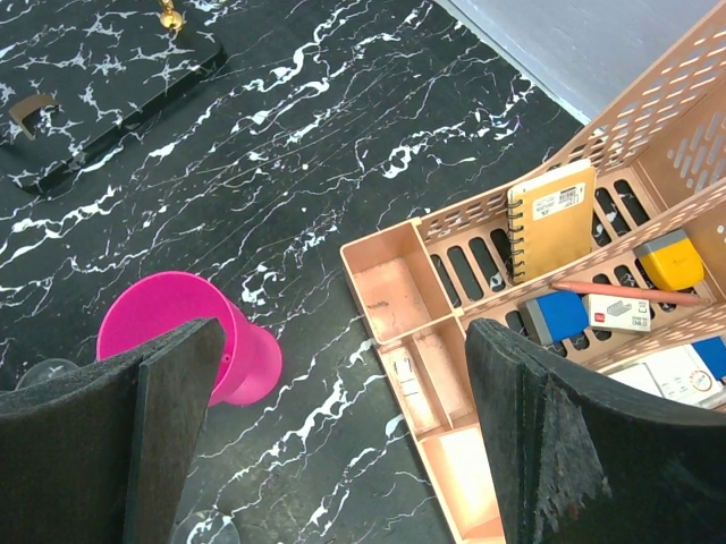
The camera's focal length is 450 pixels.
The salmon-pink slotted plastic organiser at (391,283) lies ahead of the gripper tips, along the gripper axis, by 0.186 m.
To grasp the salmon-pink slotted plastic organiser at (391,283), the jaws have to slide right.
